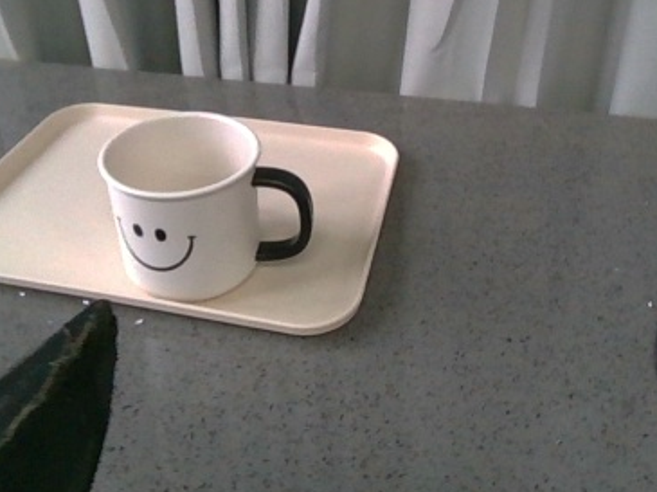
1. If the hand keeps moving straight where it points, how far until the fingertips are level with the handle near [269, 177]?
Approximately 29 centimeters
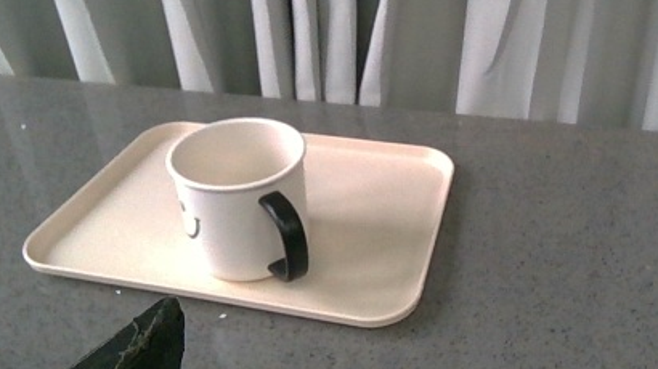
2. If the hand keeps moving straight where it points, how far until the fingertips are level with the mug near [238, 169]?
Approximately 35 centimeters
